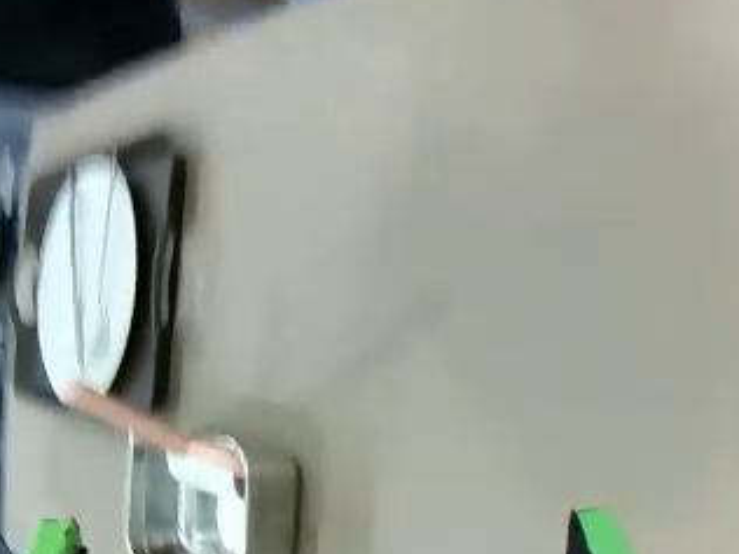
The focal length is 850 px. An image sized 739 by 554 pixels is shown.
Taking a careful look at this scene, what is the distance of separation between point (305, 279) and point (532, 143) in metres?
0.22

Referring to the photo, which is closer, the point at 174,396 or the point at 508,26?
the point at 508,26

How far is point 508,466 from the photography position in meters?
0.48

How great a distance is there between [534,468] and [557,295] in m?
0.10

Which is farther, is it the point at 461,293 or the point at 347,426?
the point at 347,426

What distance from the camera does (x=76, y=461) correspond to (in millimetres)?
911

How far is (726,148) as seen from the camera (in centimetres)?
40.5

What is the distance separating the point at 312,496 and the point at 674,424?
29.0cm

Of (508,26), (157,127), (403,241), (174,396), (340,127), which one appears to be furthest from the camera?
(157,127)

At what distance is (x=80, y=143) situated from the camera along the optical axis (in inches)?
39.19

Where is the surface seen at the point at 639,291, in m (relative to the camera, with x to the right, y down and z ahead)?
(0.143, 0.006, 0.433)

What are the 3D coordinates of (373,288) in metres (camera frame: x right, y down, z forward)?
(0.002, 0.008, 0.583)

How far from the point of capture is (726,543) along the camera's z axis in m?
0.38

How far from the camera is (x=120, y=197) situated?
2.806 ft

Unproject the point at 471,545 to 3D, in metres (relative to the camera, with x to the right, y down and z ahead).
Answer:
(0.062, 0.161, 0.492)

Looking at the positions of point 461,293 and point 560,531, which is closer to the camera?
point 560,531

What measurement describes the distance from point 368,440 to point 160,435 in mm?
164

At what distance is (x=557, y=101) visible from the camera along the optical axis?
487 mm

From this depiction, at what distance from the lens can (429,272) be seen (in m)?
0.55

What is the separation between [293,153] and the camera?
0.67m

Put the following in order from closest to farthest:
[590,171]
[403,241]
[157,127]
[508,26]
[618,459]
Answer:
[618,459] < [590,171] < [508,26] < [403,241] < [157,127]

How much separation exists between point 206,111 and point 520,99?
367mm

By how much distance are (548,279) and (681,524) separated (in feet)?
0.52
